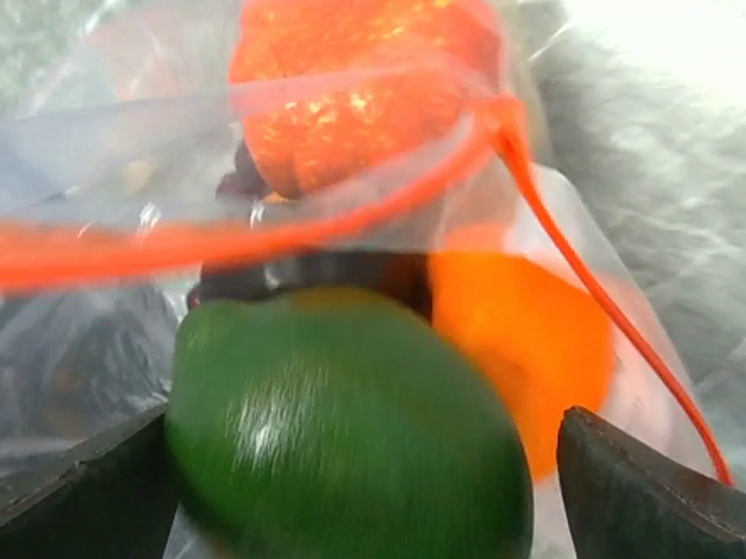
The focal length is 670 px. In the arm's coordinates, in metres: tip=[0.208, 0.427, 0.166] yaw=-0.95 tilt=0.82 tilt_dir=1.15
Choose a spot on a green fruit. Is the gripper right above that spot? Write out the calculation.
Green fruit: pixel (346, 463)
Where the gripper would land: (367, 421)
Offset right in the picture ≈ 0.015 m, after correcting for the viewing angle (in raw pixels, the point is left of the landing spot)
Offset up in the picture ≈ 0.003 m
Picture right, in the arm's axes = (cos(yaw), sin(yaw)) = (cos(-0.95), sin(-0.95)) = (0.582, -0.813)
Picture up, in the arm's axes = (-sin(yaw), cos(yaw)) = (0.813, 0.582)
Move = offset right × picture right + offset up × picture up = 0.015 × (0.582, -0.813) + 0.003 × (0.813, 0.582) = (0.011, -0.010) m
Goal = tip + move = (0.208, 0.427) + (0.011, -0.010) = (0.219, 0.417) m
Distance to move = √(0.011² + (-0.010)²) = 0.015 m
Lined up (within 0.02 m)? 0.015 < 0.02, so yes
